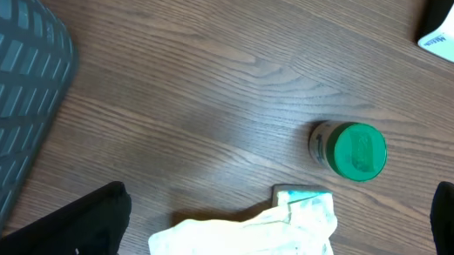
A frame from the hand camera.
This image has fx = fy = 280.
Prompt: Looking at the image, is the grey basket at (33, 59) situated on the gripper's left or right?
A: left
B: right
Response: A

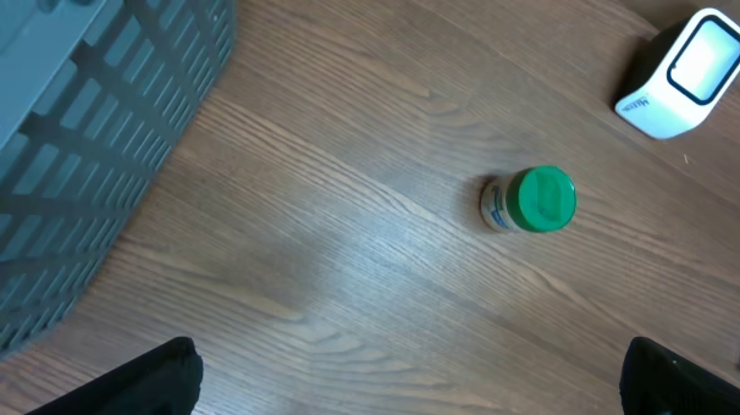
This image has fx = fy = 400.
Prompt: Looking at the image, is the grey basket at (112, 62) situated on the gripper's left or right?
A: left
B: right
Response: A

